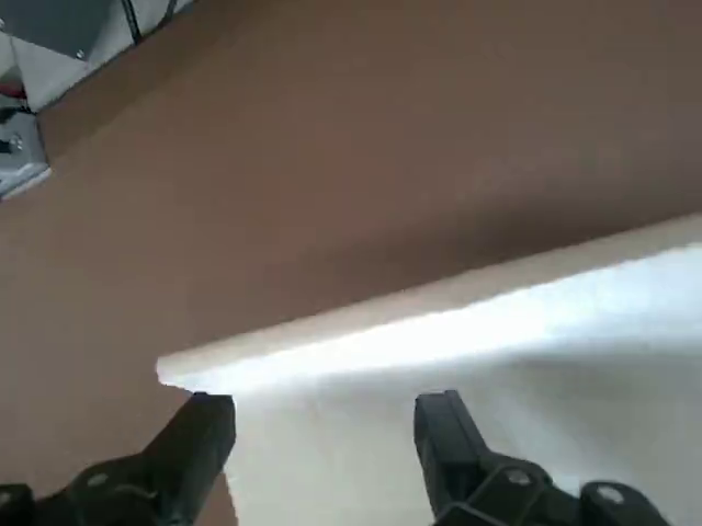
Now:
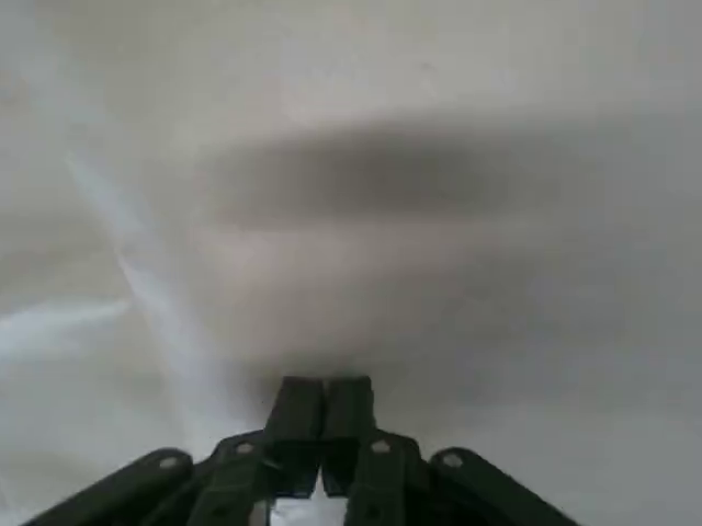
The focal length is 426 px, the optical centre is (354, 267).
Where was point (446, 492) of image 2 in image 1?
on the gripper
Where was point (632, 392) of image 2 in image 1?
out of view
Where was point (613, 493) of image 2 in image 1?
out of view
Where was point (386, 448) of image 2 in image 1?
on the gripper
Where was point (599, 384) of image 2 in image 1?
out of view
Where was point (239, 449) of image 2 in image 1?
on the gripper
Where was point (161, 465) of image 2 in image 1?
on the gripper
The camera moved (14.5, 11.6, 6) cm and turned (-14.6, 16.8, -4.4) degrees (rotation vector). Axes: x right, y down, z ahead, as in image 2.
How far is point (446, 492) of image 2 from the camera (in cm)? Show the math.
Same point in image 1: it moves with the camera, so can't triangulate
Estimated depth ≈ 9.3 cm
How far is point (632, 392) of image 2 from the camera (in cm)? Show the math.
Same point in image 1: out of view, so can't triangulate
Estimated depth ≈ 15.4 cm
